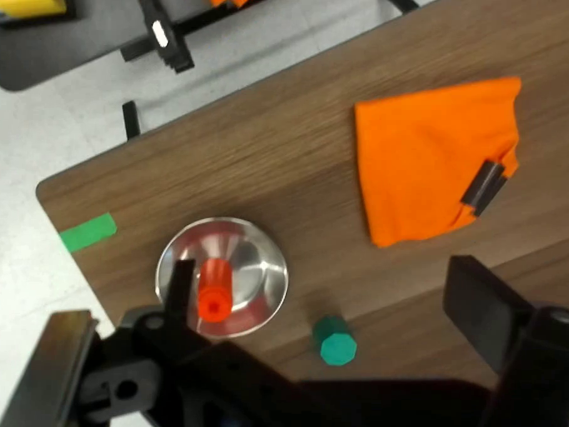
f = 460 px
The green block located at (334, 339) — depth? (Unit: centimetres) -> Depth: 48.6 cm.
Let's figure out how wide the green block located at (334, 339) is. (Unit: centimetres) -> 3.8 cm or so.
